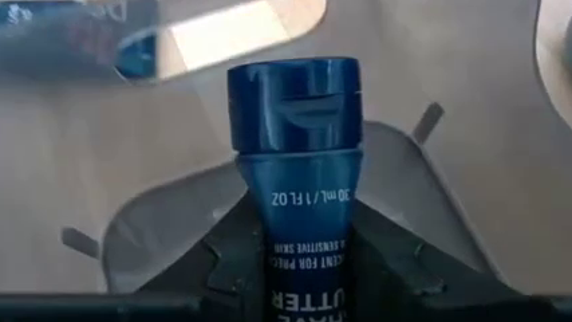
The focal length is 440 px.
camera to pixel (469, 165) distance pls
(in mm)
The camera is 161 mm from pixel (469, 165).
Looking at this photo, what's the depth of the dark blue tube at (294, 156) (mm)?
Roughly 82 mm from the viewpoint.
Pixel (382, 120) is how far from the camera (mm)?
Somewhere near 169 mm.
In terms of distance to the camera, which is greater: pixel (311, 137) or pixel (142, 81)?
I think pixel (142, 81).
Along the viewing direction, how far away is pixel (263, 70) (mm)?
Roughly 83 mm.
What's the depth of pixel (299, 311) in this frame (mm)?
82 mm.
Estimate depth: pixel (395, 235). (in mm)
It's about 80 mm away.
